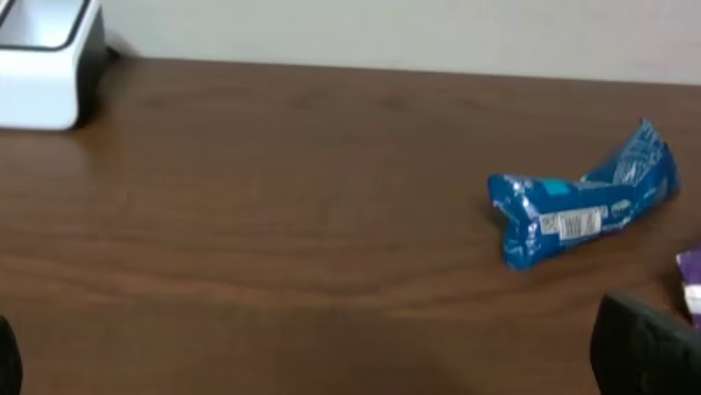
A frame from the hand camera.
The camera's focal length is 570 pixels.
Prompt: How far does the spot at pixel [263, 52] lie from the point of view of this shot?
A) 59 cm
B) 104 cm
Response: A

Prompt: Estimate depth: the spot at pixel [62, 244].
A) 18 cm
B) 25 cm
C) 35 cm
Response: C

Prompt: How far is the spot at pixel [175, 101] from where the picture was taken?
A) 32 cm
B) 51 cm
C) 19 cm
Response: B

